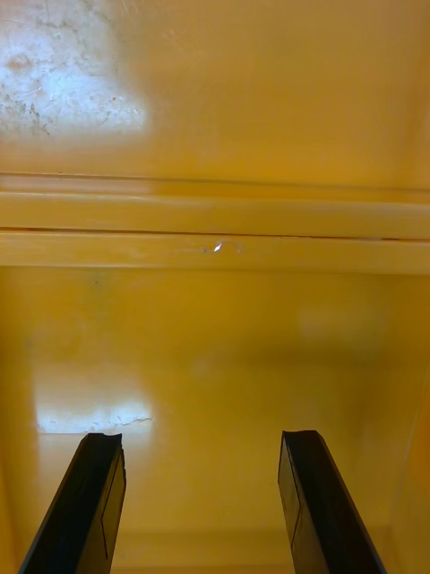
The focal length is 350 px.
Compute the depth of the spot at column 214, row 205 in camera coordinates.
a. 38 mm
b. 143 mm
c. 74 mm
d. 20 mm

b

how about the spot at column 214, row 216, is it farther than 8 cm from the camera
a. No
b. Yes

b

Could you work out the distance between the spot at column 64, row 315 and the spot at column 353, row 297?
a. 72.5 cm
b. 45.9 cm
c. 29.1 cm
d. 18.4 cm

d

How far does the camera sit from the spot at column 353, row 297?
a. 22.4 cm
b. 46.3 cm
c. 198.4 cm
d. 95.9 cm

a

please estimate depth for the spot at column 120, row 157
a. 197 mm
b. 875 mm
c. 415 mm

a

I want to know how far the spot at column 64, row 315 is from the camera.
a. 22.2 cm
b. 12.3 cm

a

